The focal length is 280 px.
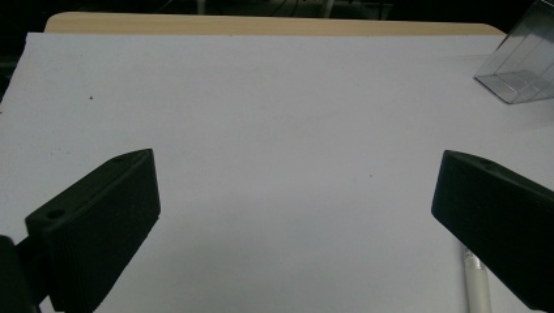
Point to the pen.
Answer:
(477, 287)

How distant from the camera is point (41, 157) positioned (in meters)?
0.19

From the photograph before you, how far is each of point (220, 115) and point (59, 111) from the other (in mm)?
123

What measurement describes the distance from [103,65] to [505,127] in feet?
1.41

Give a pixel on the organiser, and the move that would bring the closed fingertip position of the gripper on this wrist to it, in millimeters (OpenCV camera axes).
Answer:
(521, 72), offset (294, -107, 238)

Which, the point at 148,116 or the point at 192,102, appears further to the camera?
the point at 192,102

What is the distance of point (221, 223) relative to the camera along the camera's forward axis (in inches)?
7.20

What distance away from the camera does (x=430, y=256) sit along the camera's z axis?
0.20 m

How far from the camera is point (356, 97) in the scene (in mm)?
304

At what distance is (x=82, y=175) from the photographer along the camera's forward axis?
0.19 meters

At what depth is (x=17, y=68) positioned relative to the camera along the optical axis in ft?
0.78

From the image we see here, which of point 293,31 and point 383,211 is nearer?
point 383,211

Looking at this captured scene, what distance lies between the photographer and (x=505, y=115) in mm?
338

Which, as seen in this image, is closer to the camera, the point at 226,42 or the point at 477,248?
the point at 477,248

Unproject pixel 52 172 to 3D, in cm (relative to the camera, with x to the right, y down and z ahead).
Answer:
(-14.7, 1.1, 18.4)

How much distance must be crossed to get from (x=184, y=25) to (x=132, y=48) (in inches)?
3.96

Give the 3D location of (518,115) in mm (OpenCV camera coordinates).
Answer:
(295, -51, 344)

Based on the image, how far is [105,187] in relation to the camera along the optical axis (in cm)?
6.3

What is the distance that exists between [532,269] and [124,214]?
9.6cm
